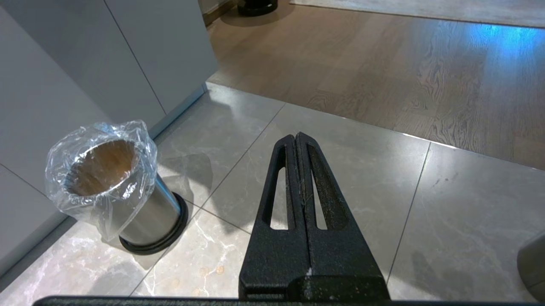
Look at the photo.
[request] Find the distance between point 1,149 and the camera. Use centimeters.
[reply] 68.6 cm
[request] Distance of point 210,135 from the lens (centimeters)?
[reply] 111.3 cm
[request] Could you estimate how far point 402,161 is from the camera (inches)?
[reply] 36.0 in
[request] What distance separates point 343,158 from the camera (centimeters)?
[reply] 95.5 cm
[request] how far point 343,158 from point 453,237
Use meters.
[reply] 0.391 m
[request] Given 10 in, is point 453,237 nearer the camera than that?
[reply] No
